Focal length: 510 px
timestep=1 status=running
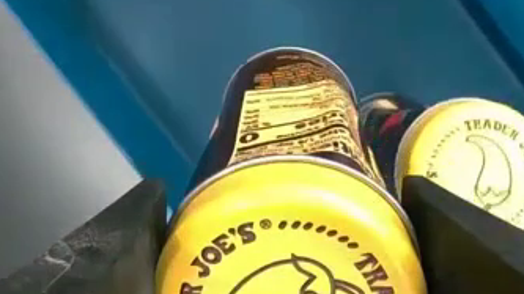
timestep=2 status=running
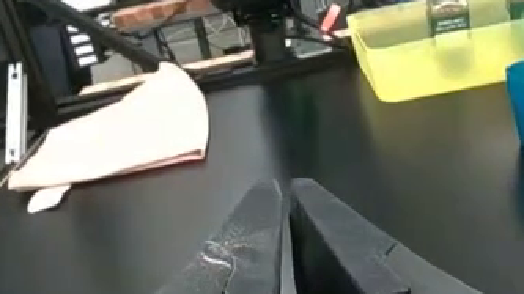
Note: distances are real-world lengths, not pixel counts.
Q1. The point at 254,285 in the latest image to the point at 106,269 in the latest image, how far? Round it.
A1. It comes to 0.38 meters.

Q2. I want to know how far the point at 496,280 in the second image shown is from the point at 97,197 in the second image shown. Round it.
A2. ~0.38 meters

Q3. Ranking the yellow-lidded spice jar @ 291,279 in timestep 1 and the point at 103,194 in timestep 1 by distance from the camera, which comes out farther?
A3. The point at 103,194 in timestep 1 sits farther back.

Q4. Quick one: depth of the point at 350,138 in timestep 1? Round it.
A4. The depth is 0.10 meters.

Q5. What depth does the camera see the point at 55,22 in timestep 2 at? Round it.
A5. It's 0.76 meters away.

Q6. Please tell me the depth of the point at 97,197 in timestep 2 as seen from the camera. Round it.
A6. About 0.53 meters.

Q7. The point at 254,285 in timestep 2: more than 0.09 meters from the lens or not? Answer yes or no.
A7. no

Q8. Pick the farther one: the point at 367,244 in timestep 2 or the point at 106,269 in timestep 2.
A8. My answer is the point at 106,269 in timestep 2.

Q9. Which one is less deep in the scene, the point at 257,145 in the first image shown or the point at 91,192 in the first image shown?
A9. The point at 257,145 in the first image shown, I think.

